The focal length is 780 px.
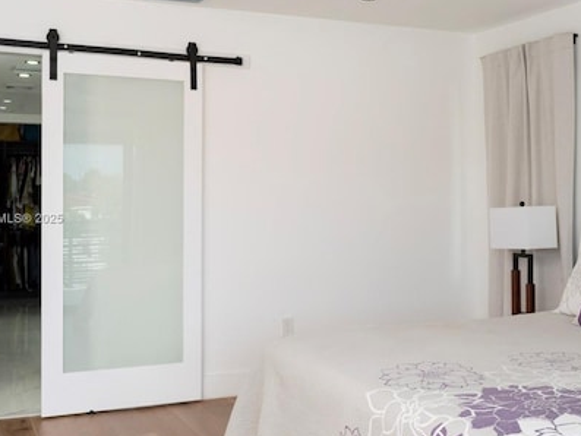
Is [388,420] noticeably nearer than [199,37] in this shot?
Yes

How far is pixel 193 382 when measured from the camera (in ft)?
15.7

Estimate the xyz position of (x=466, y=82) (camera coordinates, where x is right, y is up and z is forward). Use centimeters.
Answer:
(127, 98, 554)

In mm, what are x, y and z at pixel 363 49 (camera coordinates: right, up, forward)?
(496, 1143, 5230)

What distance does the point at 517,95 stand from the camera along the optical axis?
4.93 meters

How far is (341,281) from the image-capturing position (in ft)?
17.0

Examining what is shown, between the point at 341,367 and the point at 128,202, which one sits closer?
the point at 341,367

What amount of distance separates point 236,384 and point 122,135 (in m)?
1.67

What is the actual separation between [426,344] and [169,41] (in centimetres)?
254

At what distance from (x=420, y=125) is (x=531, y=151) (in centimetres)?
89

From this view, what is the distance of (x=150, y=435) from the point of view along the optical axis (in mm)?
4069

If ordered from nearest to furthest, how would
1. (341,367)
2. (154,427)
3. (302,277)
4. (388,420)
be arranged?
(388,420)
(341,367)
(154,427)
(302,277)

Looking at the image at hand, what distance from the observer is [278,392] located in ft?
11.1

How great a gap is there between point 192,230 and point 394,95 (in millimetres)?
1701

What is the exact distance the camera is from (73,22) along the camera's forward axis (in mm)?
4535

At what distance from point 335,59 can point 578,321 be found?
7.84 feet

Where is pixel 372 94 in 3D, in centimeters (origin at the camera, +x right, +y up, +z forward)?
(56, 84, 527)

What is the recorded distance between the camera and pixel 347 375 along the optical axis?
2884mm

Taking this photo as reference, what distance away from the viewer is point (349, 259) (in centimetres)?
521

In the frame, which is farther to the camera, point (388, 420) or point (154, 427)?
point (154, 427)

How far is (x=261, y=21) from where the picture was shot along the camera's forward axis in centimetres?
494

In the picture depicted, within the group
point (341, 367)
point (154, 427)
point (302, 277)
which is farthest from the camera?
point (302, 277)

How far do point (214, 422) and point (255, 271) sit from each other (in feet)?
3.41
